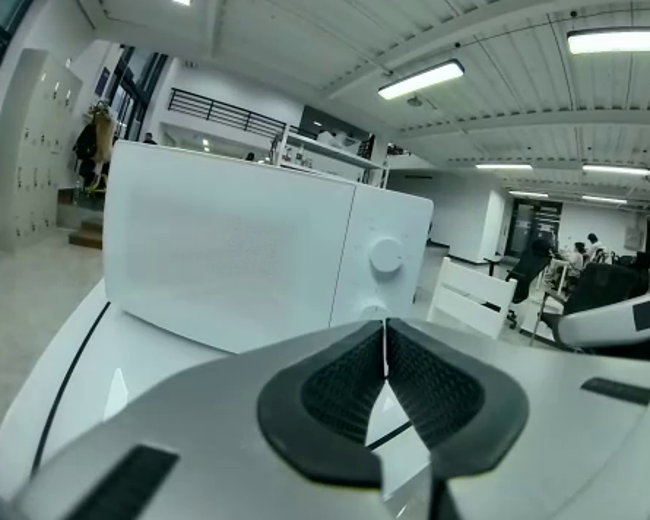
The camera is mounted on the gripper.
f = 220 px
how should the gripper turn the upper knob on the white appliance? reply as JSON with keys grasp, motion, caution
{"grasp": "close the fingers lightly on opposite sides of the knob", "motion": "rotate about the knob's own axis", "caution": "don't push hard enough to slide the appliance"}
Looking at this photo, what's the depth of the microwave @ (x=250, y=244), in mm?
287mm
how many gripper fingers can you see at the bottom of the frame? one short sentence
There are two gripper fingers.
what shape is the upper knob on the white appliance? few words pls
round, like a short cylinder
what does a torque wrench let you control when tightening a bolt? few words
how much torque is applied
